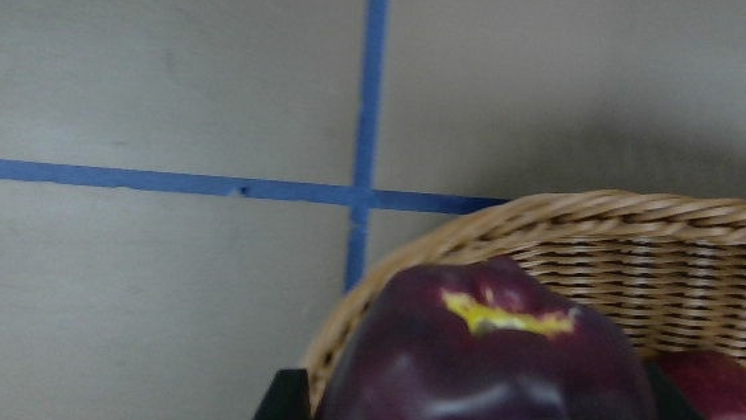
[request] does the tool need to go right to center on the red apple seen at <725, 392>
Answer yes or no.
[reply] yes
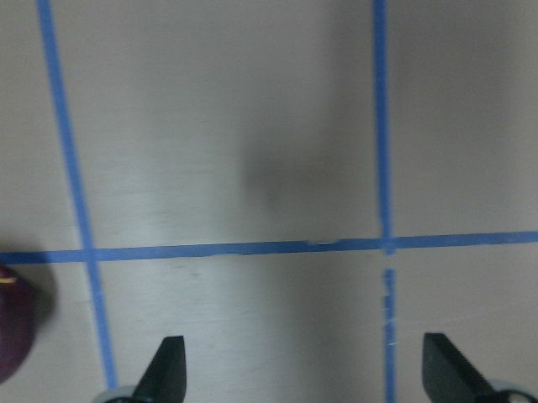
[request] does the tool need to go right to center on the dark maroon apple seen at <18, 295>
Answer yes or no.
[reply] no
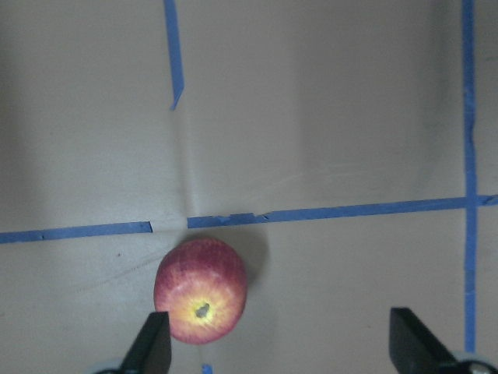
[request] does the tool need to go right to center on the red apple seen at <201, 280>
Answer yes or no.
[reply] no
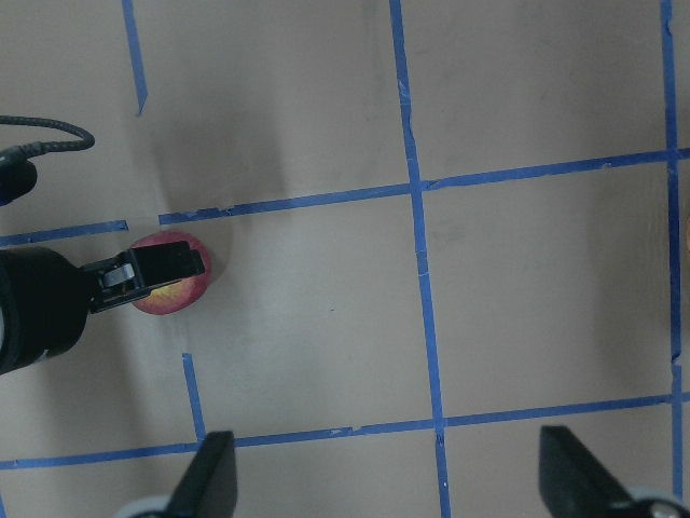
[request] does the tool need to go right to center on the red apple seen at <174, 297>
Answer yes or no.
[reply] no
